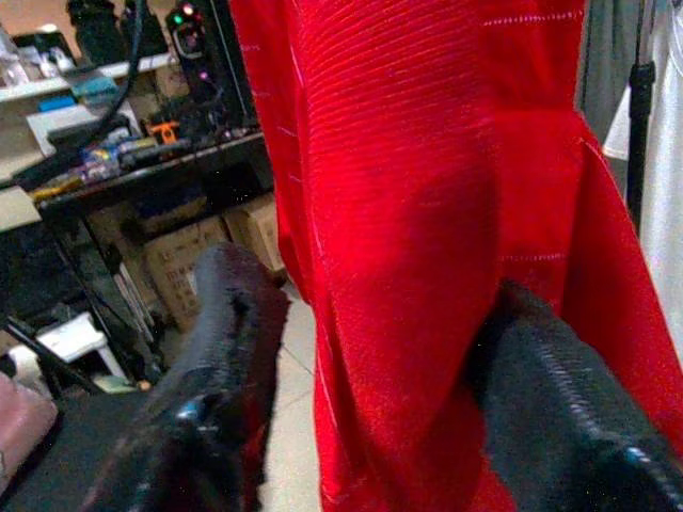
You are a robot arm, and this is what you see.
1. how far is the spot at pixel column 483, row 447 from the spot at pixel column 369, row 291 in real life
Tell me briefly.
Close to 0.038m.
2. What is the distance between the camera and the spot at pixel column 410, row 38? Tell me briefly.
Approximately 0.062m.
3. Estimate the camera's range to the spot at pixel column 319, row 37. Tell me briefly.
0.071m or so.
